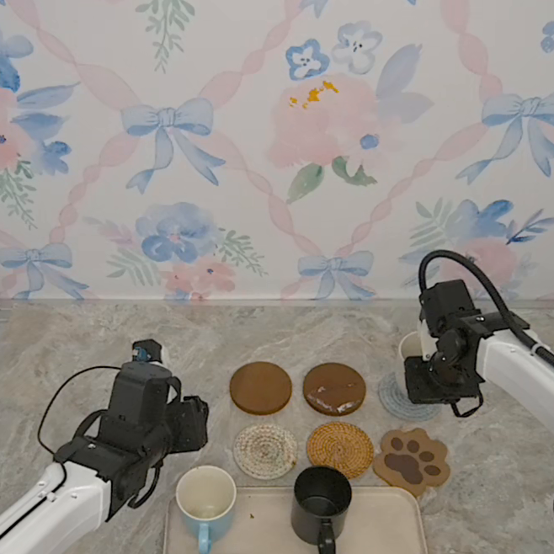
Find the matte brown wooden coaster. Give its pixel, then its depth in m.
(259, 386), 1.103 m
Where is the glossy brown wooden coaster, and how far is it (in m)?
(332, 389), 1.096 m
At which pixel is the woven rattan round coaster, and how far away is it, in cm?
(345, 447), 102.7 cm
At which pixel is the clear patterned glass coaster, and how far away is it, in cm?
(265, 450), 101.4 cm
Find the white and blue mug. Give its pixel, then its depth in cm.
(206, 495), 87.9 cm
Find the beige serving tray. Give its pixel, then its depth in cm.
(386, 538), 92.4 cm
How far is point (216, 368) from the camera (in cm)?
113.1
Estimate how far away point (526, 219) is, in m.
1.124
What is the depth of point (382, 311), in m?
1.223
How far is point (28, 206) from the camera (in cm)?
109.6
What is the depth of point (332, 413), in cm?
106.2
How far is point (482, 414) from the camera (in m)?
1.074
